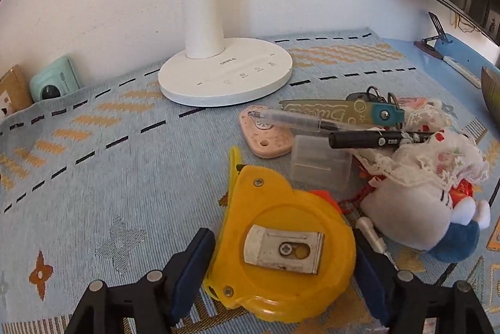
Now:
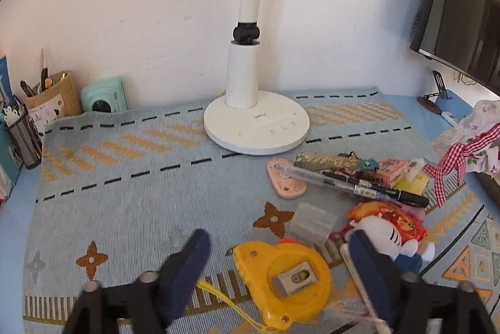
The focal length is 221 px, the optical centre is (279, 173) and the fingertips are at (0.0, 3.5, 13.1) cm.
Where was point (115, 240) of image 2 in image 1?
[58, 247]
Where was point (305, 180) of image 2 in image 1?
[291, 127]
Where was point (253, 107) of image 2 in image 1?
[219, 54]
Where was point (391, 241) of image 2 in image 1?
[443, 203]
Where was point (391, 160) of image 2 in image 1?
[405, 98]
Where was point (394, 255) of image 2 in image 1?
[447, 224]
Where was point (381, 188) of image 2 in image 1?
[400, 131]
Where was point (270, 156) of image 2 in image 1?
[242, 105]
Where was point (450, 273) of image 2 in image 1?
[494, 242]
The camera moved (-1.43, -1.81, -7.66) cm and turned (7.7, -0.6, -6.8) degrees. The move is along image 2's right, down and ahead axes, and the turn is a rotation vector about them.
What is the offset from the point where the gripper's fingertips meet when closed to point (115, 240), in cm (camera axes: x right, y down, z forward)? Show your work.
Same point in image 1: (58, 247)
Lens distortion: too large to triangulate
Depth by eye ≈ 17.0 cm
Right of the camera ≈ -16.6 cm
Down from the camera ≈ 6.8 cm
From the fingertips = (right, down, depth) - fingertips = (-16.6, 6.8, 17.0) - (0.0, 3.5, 13.1) = (-16.6, 3.3, 3.9) cm
Would the fingertips close on that exact spot? no
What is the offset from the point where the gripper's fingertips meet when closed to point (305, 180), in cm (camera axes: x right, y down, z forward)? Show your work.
Same point in image 1: (291, 127)
Lens distortion: small
Corrected for the turn = (291, 127) rotated by (-7.7, 0.6, 6.8) degrees = (297, 159)
Parallax in y = 159 - 180 = -21 px
Pixels from centre = 159 - 173 = -14 px
Depth = (focal length · move down - pixels from centre · move ahead) / parallax = (221 · (-1.81) - (-14) · (-7.66)) / (-21) = (-400.01 - 107.24) / (-21) = -507.25 / (-21) = 24.2 cm
Right of the camera = (x - centre x) · depth / focal length = (305 - 279) · 24.2 / 221 = 2.8 cm
Down from the camera = (y - centre y) · depth / focal length = (180 - 173) · 24.2 / 221 = 0.8 cm
From the fingertips = (right, down, depth) - fingertips = (2.8, 0.8, 24.2) - (0.0, 3.5, 13.1) = (2.8, -2.7, 11.1) cm
Would the fingertips close on that exact spot? no
